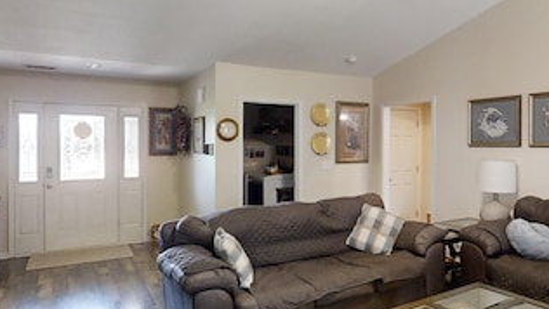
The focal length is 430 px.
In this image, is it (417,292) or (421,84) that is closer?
(417,292)

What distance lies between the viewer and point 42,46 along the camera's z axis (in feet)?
14.3

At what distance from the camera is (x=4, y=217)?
223 inches

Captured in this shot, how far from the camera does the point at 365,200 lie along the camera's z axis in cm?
402

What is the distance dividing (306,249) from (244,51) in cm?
241

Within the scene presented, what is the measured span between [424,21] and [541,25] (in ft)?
3.86

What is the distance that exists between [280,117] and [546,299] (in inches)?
184

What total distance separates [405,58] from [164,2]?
3.23m

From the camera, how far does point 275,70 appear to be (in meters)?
5.45

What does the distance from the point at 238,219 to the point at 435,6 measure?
2969mm

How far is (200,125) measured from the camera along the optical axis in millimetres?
5678

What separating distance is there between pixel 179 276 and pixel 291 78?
3.43 m

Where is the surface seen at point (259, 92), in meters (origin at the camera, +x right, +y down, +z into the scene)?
(-0.15, -0.78, 5.36)

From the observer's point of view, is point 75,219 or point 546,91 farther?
point 75,219

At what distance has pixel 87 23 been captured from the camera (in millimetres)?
3937

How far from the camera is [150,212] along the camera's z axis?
6419mm

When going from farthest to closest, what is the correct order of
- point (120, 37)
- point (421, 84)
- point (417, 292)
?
point (421, 84), point (120, 37), point (417, 292)

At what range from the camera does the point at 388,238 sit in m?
3.61

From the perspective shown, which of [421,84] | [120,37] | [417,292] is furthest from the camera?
[421,84]

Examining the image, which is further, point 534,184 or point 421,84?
point 421,84

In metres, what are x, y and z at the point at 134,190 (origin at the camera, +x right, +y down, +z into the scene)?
(-1.95, 0.49, 6.31)

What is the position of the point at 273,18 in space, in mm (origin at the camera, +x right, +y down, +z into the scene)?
(16, -1346, 4156)

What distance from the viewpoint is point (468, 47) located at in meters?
4.63
